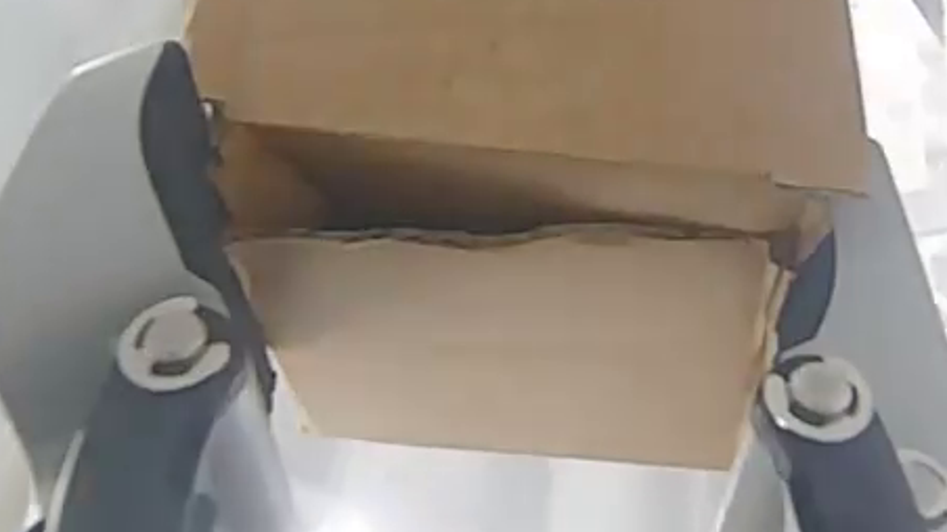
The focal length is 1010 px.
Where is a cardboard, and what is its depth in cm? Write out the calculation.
Position in the image: (518, 40)
Edges: (211, 99), (864, 129)
Span in pixels = √((864 − 211)² + (129 − 99)²) = 654 px
Actual span ≈ 7.1 cm
Depth = focal length × actual span / span in pixels = 1010 × 7.1 / 654 = 11.0 cm
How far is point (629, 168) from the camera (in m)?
0.103
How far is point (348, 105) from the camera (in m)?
0.110
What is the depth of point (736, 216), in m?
0.106
